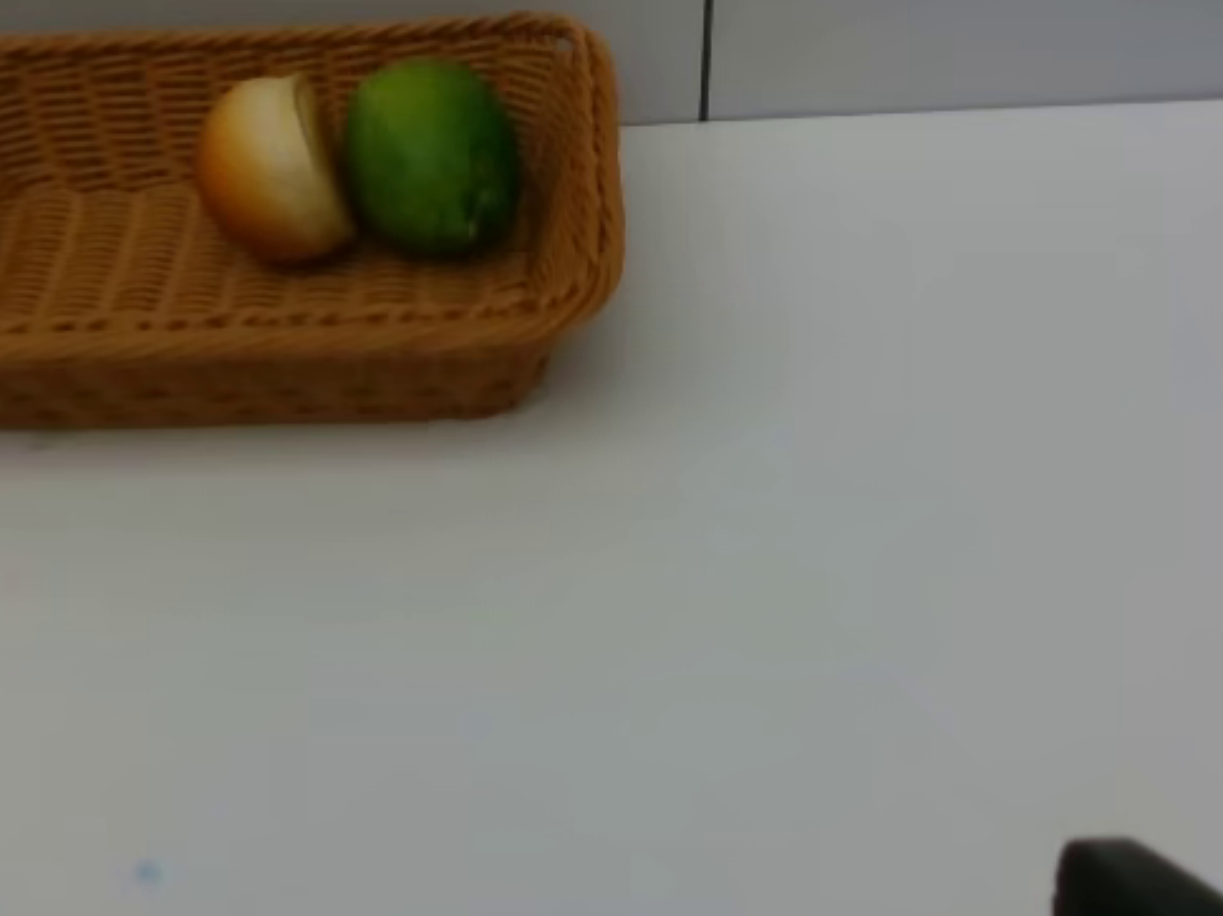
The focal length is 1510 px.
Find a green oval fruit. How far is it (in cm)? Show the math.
Location: (432, 145)
Endpoints: (433, 61), (433, 253)
Size in pixels = 253 - 61 = 192 px
Physical size ≈ 6.9 cm
Depth = focal length · physical size / size in pixels = 1510 · 6.9 / 192 = 54.3 cm
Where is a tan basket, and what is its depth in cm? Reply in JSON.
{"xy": [1, 251], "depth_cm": 60.9}
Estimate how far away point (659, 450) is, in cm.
52.4
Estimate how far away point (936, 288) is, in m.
0.570
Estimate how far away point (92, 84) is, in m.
0.612
